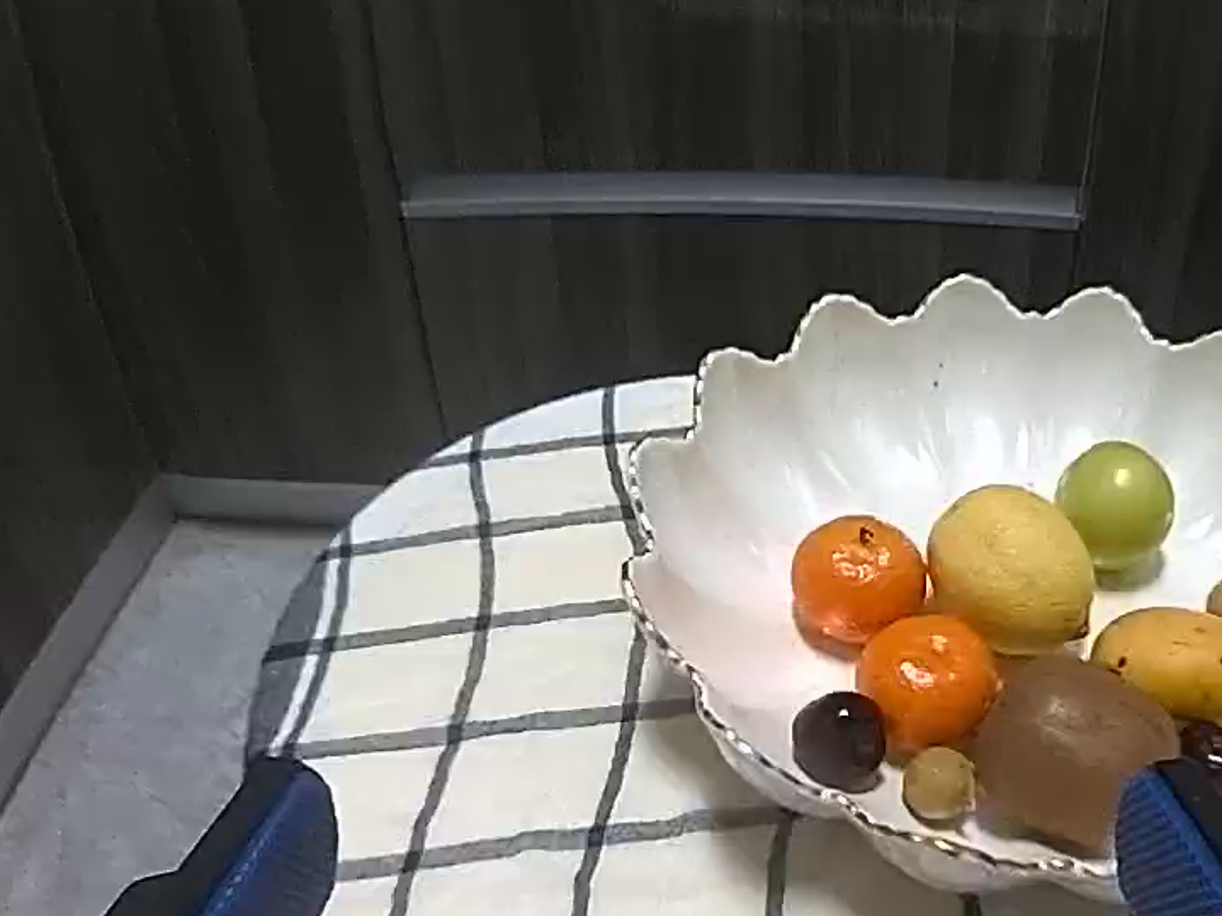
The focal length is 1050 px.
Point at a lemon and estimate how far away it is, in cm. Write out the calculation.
Position in the image: (1008, 563)
Edge pixels: (928, 571), (1095, 571)
Size in pixels = 1095 − 928 = 167 px
True size ≈ 5.7 cm
Distance = focal length × true size / size in pixels = 1050 × 5.7 / 167 = 35.8 cm
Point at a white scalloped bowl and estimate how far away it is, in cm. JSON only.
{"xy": [908, 383], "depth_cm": 45.2}
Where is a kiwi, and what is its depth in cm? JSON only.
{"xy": [1073, 746], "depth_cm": 28.1}
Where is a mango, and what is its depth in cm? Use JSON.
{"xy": [1188, 663], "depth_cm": 30.9}
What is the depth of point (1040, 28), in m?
0.742
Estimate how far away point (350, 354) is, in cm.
100.0
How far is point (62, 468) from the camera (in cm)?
94.5
